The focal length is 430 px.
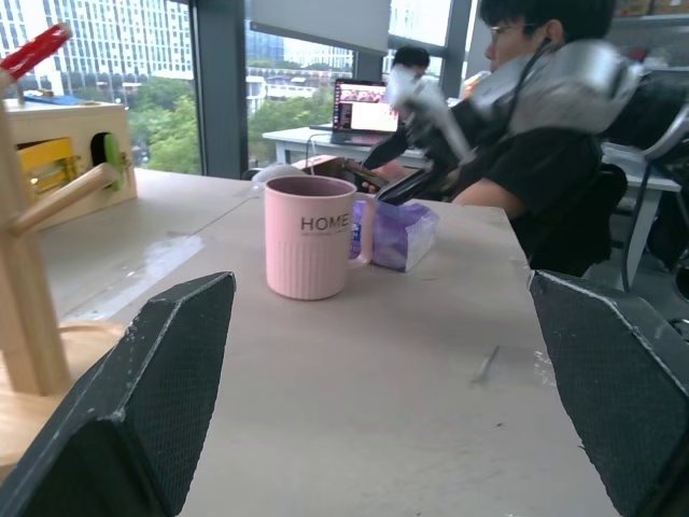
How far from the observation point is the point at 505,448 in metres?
0.229

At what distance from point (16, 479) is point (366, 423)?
208 mm

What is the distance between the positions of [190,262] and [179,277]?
34 mm

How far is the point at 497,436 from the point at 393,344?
0.325 feet

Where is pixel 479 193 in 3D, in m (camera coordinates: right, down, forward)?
(0.263, -0.127, 0.837)

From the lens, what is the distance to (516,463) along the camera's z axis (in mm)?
221

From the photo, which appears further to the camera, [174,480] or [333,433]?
[333,433]

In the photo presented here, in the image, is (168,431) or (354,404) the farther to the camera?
(354,404)

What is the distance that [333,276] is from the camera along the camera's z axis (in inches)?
14.39

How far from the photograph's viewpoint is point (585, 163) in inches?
32.52

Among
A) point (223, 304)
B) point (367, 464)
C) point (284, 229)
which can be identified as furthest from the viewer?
point (284, 229)

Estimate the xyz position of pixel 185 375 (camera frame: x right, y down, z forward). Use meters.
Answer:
(-0.027, 0.020, 0.072)

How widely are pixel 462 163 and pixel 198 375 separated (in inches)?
14.07

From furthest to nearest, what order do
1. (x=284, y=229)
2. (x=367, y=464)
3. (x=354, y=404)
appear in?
(x=284, y=229), (x=354, y=404), (x=367, y=464)

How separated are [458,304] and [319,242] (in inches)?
5.32

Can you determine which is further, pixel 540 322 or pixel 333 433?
pixel 333 433

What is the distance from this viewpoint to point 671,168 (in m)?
0.363

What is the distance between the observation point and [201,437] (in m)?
0.078

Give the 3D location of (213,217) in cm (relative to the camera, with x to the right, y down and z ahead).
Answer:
(-17.0, -5.3, 54.7)

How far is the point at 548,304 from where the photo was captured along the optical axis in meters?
0.093

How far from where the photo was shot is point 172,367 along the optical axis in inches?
2.66

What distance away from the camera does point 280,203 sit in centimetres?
32.7

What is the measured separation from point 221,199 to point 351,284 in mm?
304
